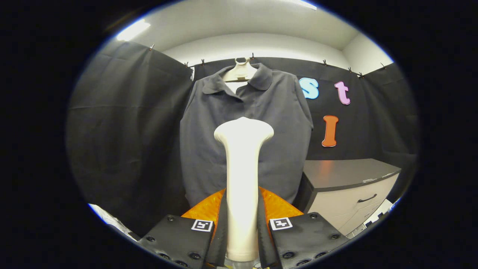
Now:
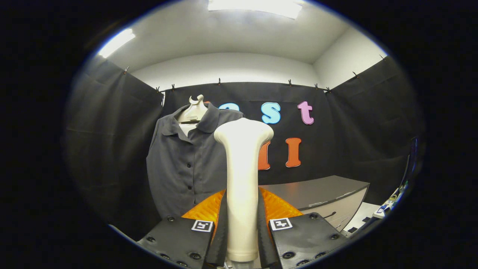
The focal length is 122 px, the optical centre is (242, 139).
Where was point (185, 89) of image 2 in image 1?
[217, 63]
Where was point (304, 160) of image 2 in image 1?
[340, 141]
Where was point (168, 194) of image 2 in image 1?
[204, 163]
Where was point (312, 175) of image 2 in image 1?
[345, 158]
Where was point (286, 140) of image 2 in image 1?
[324, 117]
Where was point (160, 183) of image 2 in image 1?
[196, 150]
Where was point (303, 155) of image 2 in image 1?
[339, 135]
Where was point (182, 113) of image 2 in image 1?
[227, 73]
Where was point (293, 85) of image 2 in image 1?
[328, 65]
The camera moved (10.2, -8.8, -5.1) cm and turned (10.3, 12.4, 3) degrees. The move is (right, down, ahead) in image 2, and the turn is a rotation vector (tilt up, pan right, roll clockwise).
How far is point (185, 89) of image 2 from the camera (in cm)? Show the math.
Match in image 1: (217, 63)
Lens distortion: too large to triangulate
Depth ~ 129.5 cm
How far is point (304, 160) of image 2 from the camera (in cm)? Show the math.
Match in image 1: (340, 141)
Lens distortion: too large to triangulate
Depth ~ 113.8 cm
